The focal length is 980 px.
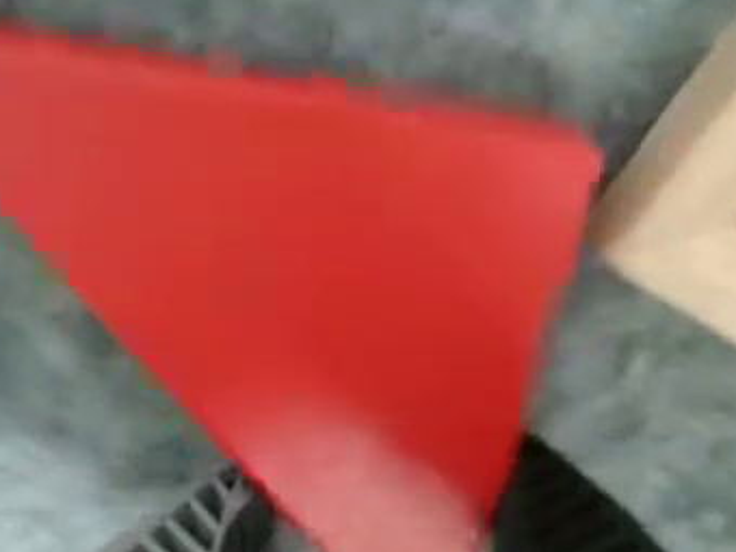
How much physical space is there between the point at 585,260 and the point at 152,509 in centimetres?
5.6

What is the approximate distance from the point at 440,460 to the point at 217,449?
0.025 meters

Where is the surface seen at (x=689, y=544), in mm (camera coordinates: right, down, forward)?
(40, 34, 120)

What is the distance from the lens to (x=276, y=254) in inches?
3.77

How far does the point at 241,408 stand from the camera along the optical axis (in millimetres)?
103

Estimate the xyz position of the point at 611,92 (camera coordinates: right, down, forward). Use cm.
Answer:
(2.4, -1.8, 9.8)

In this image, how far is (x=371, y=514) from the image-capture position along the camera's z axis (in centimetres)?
11.0

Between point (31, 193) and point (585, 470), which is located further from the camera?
point (585, 470)

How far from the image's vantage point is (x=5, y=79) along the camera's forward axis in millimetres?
89

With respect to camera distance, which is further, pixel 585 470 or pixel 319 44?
pixel 585 470

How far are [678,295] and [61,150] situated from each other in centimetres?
6.1

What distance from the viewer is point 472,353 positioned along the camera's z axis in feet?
0.334

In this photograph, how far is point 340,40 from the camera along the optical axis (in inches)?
3.67

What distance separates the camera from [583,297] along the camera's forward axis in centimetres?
10.5

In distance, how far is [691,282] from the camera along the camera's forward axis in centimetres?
9.8

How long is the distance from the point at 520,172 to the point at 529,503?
1.48 inches

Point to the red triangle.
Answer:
(297,269)
